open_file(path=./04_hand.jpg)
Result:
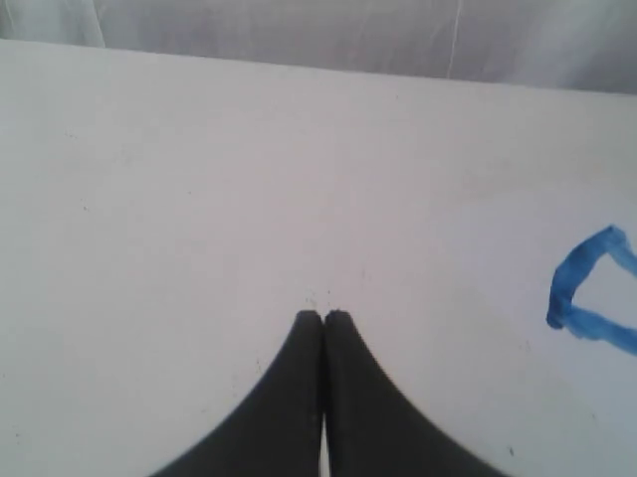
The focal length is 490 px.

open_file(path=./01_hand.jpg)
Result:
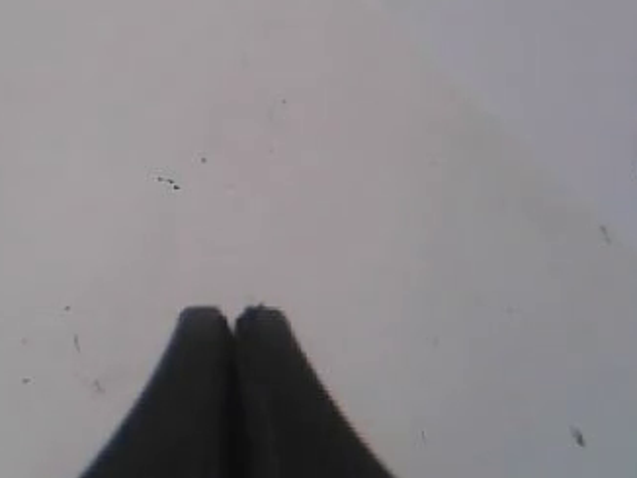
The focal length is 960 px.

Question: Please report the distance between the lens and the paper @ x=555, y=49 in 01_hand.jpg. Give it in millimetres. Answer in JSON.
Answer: {"estimate_mm": 376}

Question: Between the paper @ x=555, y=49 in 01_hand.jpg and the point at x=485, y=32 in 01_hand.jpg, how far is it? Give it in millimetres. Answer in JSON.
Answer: {"estimate_mm": 27}

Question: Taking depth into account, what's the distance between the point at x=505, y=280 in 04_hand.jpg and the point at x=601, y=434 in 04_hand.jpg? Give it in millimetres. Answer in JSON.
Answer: {"estimate_mm": 116}

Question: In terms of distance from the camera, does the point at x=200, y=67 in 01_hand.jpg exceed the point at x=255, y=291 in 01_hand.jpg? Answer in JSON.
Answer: {"estimate": true}

